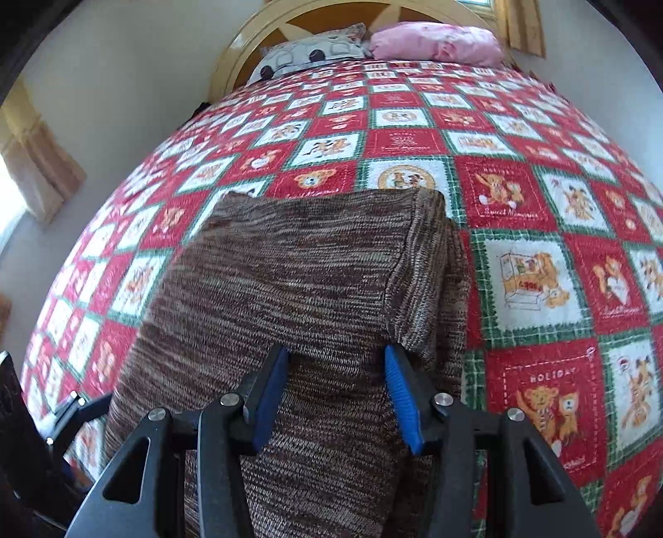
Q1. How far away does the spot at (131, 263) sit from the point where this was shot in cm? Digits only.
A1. 26.2

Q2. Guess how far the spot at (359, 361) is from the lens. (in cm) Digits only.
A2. 10.5

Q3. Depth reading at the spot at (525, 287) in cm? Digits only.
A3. 12.9

